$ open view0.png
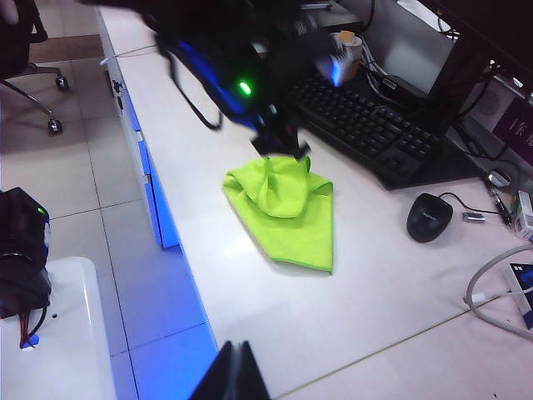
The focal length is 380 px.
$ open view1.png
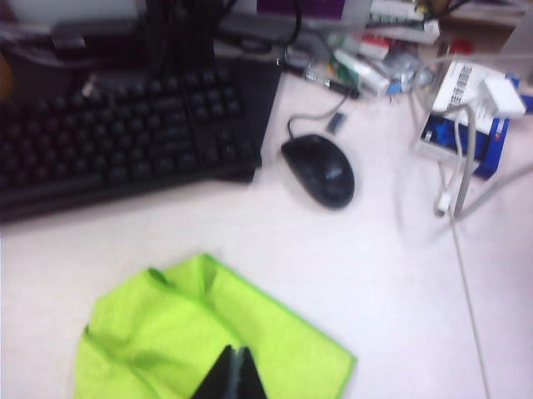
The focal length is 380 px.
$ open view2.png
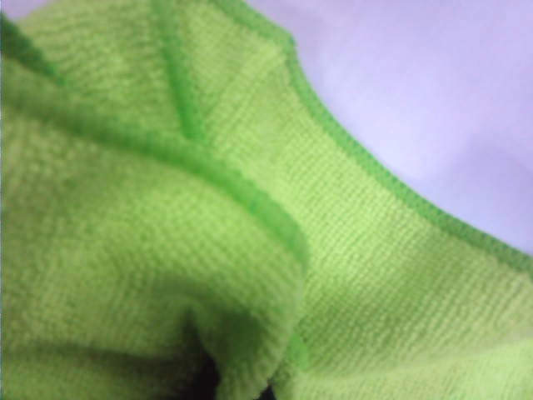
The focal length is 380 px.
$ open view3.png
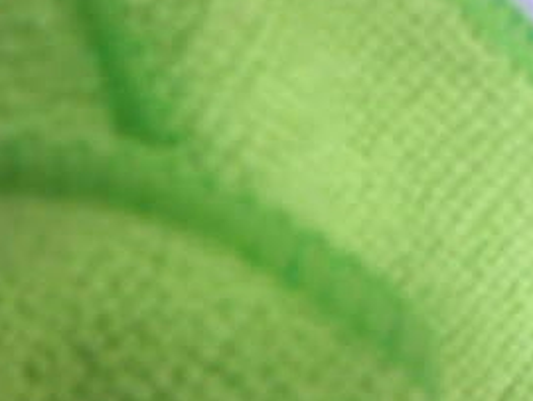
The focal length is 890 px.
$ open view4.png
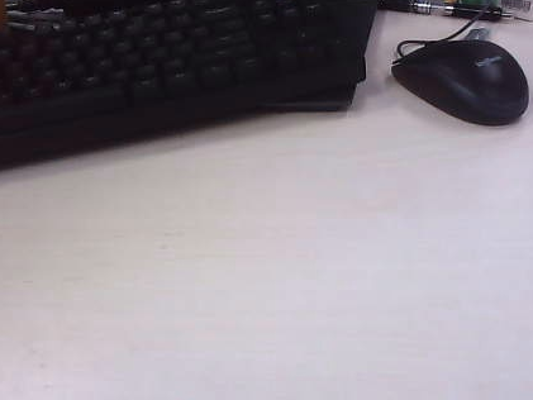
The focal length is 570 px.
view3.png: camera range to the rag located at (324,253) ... 0.095 m.
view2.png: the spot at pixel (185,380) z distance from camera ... 0.098 m.
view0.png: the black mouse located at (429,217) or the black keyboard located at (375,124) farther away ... The black keyboard.
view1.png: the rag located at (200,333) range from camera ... 0.330 m.
